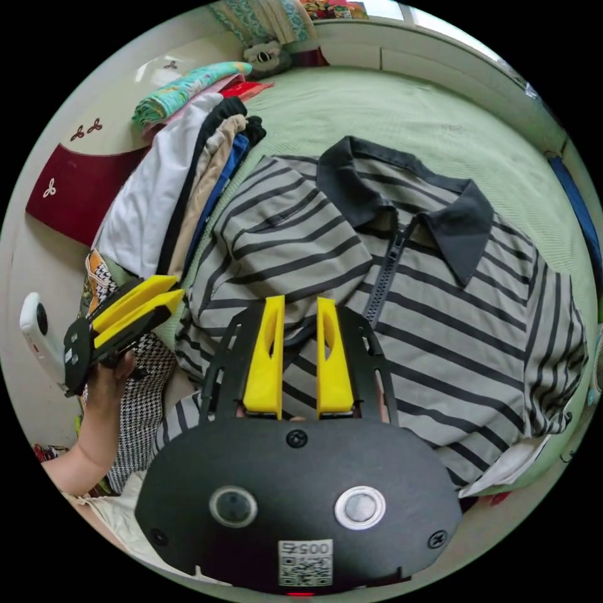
The estimated depth of the point at x=203, y=320 from the camera is 8.3 in.
The estimated depth of the point at x=335, y=294 from the camera is 7.5 in.
The estimated depth of the point at x=200, y=362 from the camera is 9.3 in.
The estimated depth of the point at x=443, y=210 from the camera is 6.5 in.
